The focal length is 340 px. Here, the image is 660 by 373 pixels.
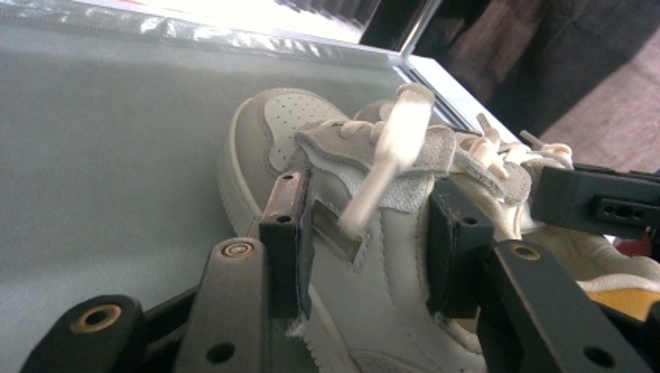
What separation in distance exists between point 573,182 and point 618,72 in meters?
1.219

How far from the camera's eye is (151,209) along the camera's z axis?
15.1 cm

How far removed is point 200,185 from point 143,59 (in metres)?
0.110

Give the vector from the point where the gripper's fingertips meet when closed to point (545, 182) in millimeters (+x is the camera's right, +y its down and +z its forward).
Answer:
(71, -9, 12)

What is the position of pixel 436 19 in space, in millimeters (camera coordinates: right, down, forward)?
(464, -732, 1466)

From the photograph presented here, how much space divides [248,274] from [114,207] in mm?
110

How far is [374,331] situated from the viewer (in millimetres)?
90

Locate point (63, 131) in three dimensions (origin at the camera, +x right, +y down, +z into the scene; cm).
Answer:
(-12.6, -2.6, 15.9)

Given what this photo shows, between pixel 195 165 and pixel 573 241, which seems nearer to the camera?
pixel 573 241

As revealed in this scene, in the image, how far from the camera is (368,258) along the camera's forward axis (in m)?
0.091

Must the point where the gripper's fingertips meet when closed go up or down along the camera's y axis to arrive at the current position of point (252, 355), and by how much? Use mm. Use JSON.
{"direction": "down", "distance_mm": 16}

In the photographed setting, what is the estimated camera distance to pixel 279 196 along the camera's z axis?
3.52 inches

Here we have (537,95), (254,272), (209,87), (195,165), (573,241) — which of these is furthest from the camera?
(537,95)

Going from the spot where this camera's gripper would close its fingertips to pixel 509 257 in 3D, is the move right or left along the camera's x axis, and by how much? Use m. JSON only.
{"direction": "right", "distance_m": 0.028}

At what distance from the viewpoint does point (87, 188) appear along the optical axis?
14.5 cm

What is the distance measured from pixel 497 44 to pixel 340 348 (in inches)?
57.16

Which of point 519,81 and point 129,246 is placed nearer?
point 129,246

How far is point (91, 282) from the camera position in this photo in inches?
4.77

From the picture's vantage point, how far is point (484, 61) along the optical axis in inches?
51.55

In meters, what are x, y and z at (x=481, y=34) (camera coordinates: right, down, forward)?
(0.594, -0.597, 1.317)

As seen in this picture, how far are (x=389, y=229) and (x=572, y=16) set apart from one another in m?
1.373

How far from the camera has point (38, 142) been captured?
15.0 centimetres

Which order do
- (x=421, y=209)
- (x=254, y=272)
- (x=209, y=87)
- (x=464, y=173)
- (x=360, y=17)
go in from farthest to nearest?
1. (x=360, y=17)
2. (x=209, y=87)
3. (x=464, y=173)
4. (x=421, y=209)
5. (x=254, y=272)

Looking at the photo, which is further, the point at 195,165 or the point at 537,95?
the point at 537,95

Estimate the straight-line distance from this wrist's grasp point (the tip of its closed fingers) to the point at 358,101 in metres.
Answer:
0.207

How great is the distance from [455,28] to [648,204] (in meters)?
1.494

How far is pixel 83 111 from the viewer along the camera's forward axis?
0.561 feet
